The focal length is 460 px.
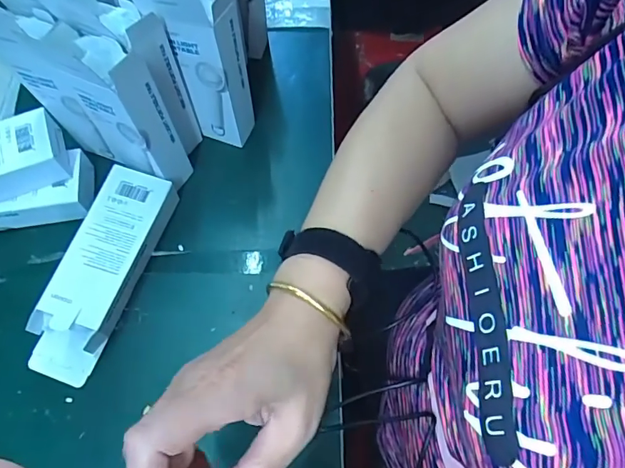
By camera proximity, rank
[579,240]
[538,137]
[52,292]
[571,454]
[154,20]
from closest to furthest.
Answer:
[571,454] → [579,240] → [538,137] → [154,20] → [52,292]

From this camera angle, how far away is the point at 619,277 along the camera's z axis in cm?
17.5

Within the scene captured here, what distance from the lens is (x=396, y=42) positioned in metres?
1.009

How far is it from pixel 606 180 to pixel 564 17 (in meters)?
0.105

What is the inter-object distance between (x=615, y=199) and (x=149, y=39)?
0.348 m

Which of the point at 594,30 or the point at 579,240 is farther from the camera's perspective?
the point at 594,30

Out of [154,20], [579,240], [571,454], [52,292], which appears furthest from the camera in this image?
[52,292]

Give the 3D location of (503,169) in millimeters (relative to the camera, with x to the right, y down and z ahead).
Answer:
(93, -32, 234)

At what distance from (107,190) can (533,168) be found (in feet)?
1.271

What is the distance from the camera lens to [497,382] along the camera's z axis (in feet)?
0.678

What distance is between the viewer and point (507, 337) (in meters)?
0.208

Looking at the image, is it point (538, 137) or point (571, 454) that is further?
point (538, 137)

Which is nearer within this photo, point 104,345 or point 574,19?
point 574,19

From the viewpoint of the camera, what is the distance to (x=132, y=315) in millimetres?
441

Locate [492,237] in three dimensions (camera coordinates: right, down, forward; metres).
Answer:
(0.085, 0.002, 0.227)

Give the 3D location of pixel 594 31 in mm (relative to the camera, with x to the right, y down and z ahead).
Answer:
(136, -98, 235)

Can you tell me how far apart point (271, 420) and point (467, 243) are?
139 mm

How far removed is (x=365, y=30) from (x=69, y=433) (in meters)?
0.926

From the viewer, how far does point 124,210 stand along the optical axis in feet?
1.470

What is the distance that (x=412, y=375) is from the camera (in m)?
0.385

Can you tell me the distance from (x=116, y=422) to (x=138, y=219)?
190 millimetres

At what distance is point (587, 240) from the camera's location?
0.189m

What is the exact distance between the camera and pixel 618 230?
18.0 cm
